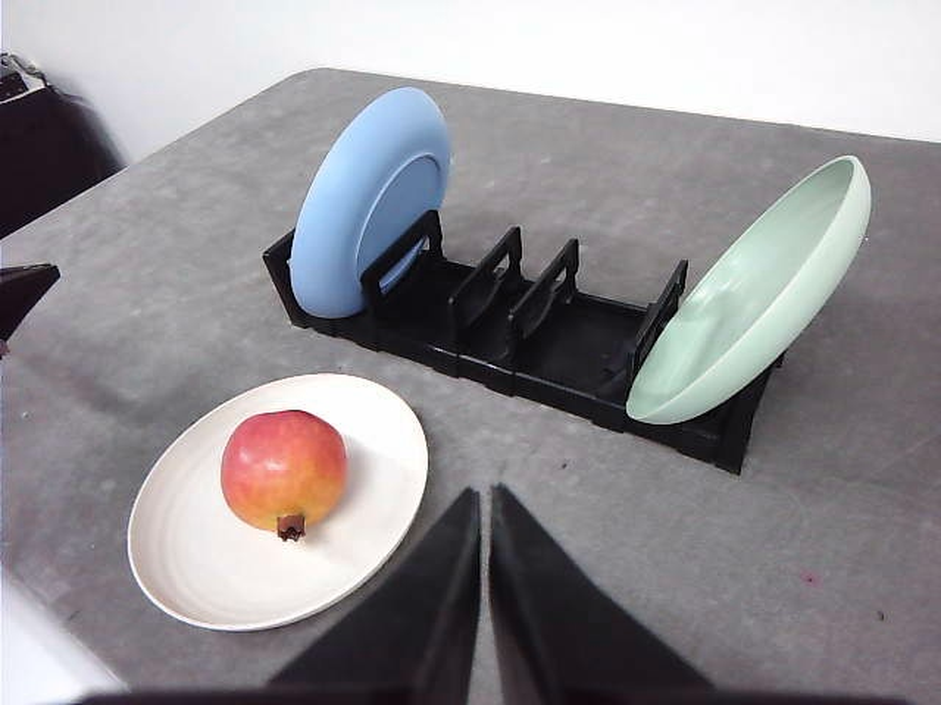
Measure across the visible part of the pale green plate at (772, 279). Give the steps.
Actual span ~ 17.2 cm
Edge pixels: (646, 421), (866, 178)
Span in pixels = sqrt((866 - 646)**2 + (421 - 178)**2) = 328 px
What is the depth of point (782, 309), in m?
0.322
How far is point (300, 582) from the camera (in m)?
0.412
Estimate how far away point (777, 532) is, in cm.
39.8
